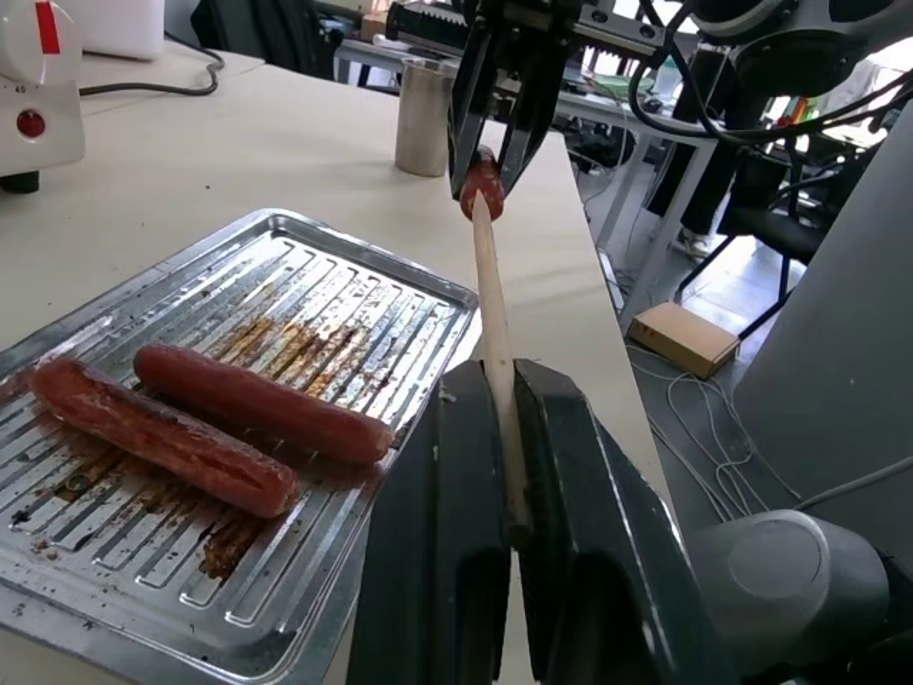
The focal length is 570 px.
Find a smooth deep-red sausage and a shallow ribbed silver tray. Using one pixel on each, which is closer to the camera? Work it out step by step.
Smooth deep-red sausage: pixel (90, 400), depth ~ 17.1 cm
Shallow ribbed silver tray: pixel (131, 571), depth ~ 14.2 cm
Comparison: 14.2 < 17.1
Answer: shallow ribbed silver tray
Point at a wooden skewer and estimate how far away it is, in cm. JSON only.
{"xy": [495, 341], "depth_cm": 10.4}
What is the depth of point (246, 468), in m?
0.167
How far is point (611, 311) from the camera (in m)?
0.344
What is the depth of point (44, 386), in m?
0.174
